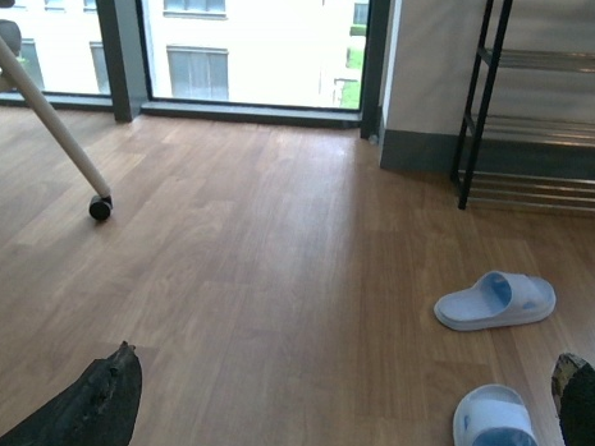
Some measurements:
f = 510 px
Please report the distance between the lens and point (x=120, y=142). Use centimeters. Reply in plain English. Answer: Point (x=120, y=142) sits about 158 cm away.
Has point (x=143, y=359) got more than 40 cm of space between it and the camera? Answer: Yes.
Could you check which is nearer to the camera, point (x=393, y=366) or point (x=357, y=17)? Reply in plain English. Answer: Point (x=393, y=366) is in front.
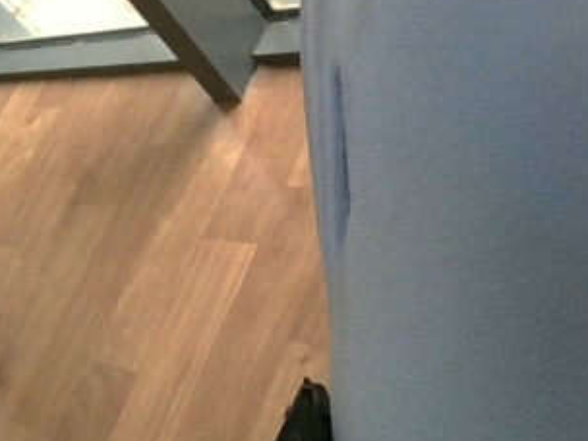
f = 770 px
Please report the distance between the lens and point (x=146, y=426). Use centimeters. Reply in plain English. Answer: Point (x=146, y=426) sits about 95 cm away.
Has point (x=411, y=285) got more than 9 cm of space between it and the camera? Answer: No.
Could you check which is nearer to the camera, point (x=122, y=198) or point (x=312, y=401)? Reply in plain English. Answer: Point (x=312, y=401) is in front.
